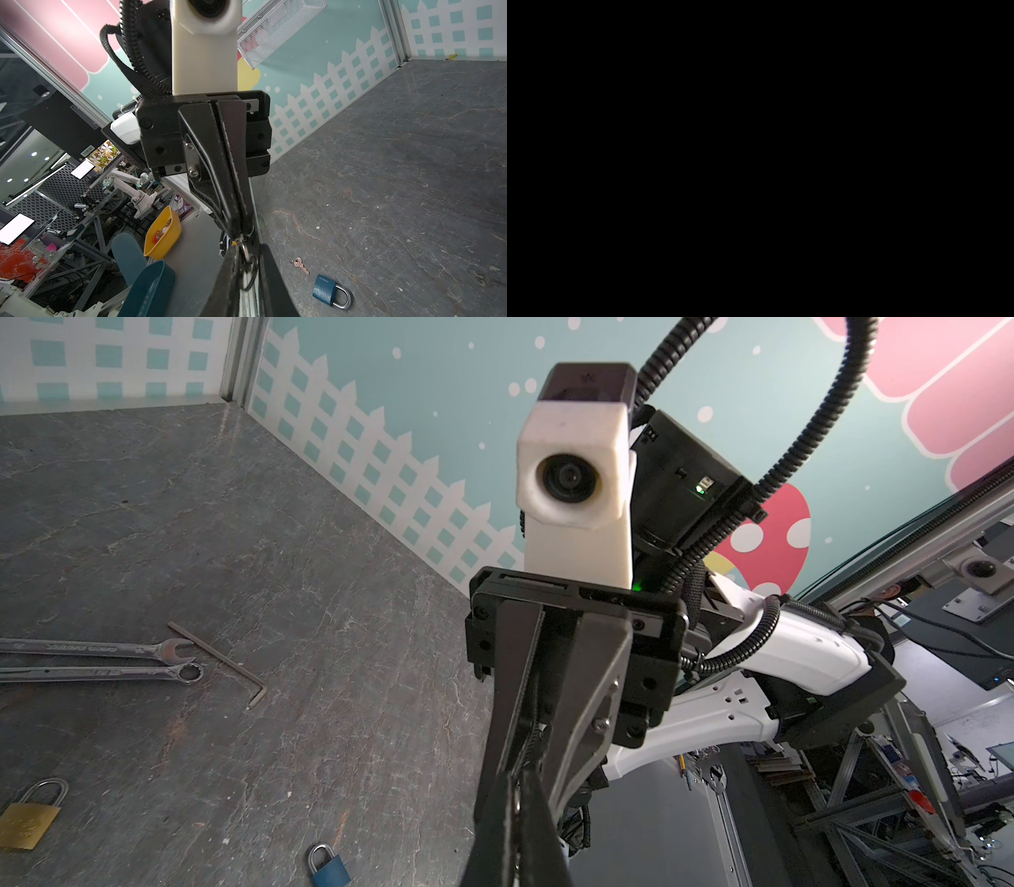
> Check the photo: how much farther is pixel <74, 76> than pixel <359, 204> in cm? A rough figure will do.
by 18 cm
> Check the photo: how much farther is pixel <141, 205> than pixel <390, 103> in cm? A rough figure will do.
by 70 cm
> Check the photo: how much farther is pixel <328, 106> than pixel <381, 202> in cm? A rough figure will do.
by 37 cm
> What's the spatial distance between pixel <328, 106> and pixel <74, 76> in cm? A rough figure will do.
Estimated: 93 cm.
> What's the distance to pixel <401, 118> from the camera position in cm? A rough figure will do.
Looks like 51 cm.
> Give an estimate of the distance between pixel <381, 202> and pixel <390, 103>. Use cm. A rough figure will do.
About 34 cm apart.
